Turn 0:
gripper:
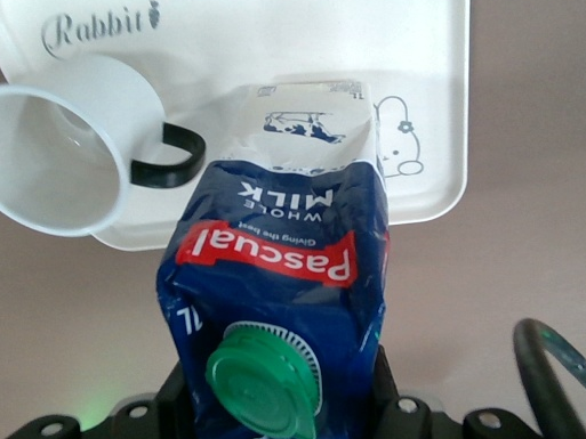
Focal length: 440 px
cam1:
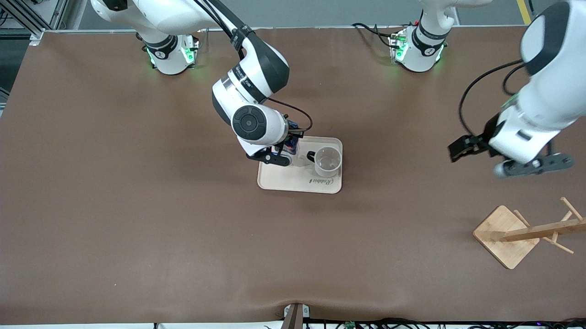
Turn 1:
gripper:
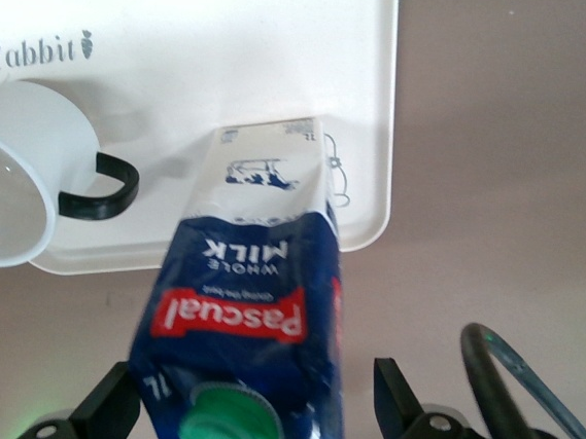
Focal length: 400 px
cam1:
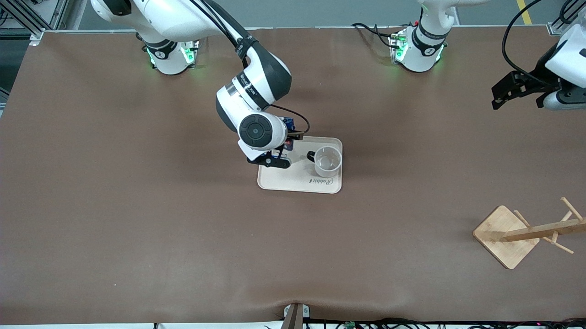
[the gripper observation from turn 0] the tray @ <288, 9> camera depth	26.6 centimetres
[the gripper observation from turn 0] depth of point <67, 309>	44.6 centimetres
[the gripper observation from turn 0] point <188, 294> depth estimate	12.9 centimetres
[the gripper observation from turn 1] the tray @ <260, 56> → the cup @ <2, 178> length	19.9 centimetres
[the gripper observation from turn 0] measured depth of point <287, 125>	22.5 centimetres
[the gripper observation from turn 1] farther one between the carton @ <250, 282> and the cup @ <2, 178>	the cup
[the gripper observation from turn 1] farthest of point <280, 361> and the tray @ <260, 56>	the tray @ <260, 56>
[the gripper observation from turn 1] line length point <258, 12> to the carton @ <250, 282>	17.2 centimetres
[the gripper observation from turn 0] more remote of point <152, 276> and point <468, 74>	point <152, 276>
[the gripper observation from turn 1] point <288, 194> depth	20.0 centimetres
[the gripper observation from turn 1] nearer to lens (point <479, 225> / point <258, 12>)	point <258, 12>
